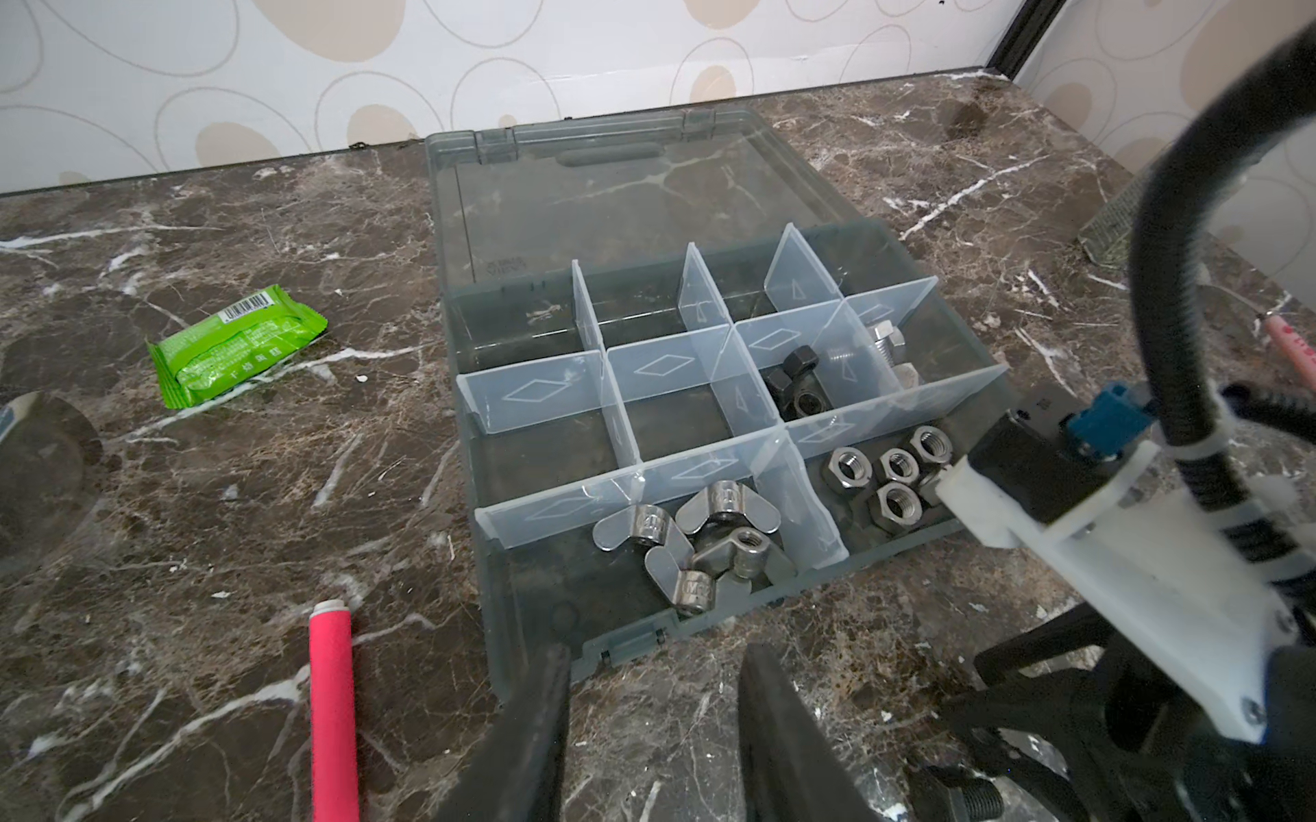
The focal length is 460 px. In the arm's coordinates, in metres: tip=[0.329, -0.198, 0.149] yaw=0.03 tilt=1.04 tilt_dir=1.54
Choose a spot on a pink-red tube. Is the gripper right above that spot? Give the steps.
Pink-red tube: at (331, 711)
Spot straight below the gripper: (619, 705)
Offset right in the picture ≈ -0.119 m
Offset up in the picture ≈ -0.002 m
Picture right, in the arm's axes = (cos(yaw), sin(yaw)) = (cos(0.03), sin(0.03)) = (1.000, 0.030)
Picture up, in the arm's axes = (-sin(yaw), cos(yaw)) = (-0.030, 1.000)
Move = offset right × picture right + offset up × picture up = -0.119 × (1.000, 0.030) + (-0.002) × (-0.030, 1.000) = (-0.119, -0.006) m
New position = tip + move = (0.329, -0.198) + (-0.119, -0.006) = (0.210, -0.204) m
Length of the move = √((-0.119)² + (-0.006)²) = 0.119 m
Lined up (within 0.02 m)? 0.119 ≥ 0.02, so no
